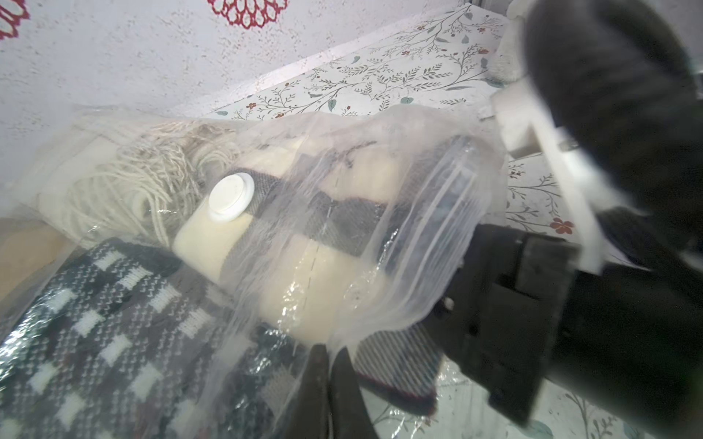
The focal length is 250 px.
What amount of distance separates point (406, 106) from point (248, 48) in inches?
12.05

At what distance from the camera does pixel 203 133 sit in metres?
0.319

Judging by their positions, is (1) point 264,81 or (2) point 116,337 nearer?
(2) point 116,337

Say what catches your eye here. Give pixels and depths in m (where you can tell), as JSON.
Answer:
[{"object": "cream-and-grey plaid scarf", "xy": [304, 236]}, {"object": "black-and-white checked scarf", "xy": [114, 334], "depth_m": 0.155}]

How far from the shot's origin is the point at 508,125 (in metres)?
0.106

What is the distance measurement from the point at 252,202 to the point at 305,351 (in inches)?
4.51

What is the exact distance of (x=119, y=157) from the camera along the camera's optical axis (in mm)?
288

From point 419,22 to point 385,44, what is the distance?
0.118 m

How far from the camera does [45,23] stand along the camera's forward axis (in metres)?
0.327

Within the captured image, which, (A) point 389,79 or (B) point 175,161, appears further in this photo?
(A) point 389,79

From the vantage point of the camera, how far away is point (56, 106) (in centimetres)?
38.5

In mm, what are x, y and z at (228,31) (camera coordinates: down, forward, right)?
(-295, 415, -180)

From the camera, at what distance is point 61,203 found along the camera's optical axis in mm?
256

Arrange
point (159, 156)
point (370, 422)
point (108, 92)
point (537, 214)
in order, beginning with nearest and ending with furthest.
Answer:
point (370, 422) < point (537, 214) < point (159, 156) < point (108, 92)

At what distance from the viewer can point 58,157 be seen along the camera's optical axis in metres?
0.309

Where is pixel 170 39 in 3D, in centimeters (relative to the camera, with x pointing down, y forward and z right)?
(-26.6, 39.1, -26.3)

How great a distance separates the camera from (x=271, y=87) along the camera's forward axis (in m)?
0.456

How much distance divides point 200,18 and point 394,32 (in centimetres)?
35.7
